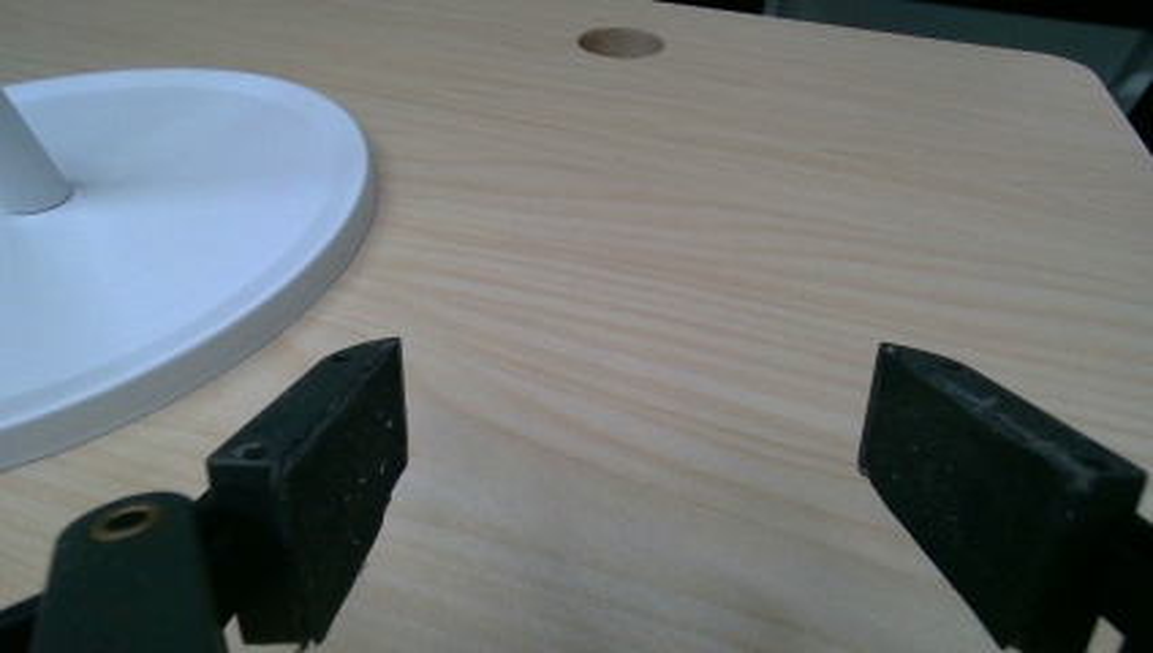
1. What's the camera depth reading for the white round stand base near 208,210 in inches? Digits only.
7.5
